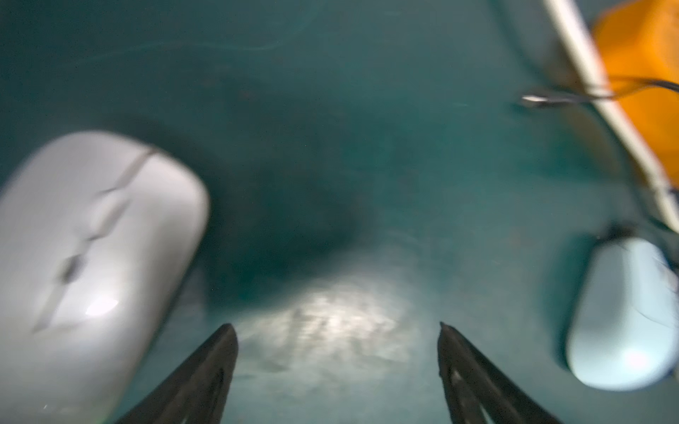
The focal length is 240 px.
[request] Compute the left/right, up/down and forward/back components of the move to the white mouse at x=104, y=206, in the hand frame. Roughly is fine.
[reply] Left by 8 centimetres, then up by 5 centimetres, then forward by 1 centimetre
